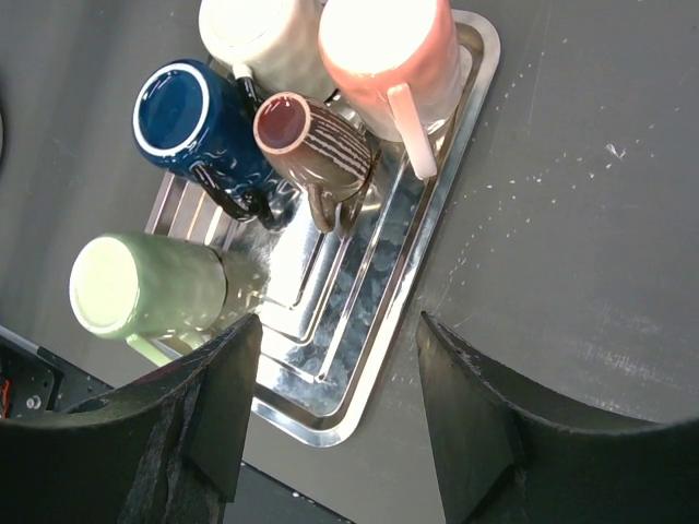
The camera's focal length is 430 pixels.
Annotating this image, I draw a line starting at the pale green mug and ending at the gripper. Does it head right or left? Right.
Mirror this picture across its horizontal midline: is the pale green mug now right or left of centre? Left.
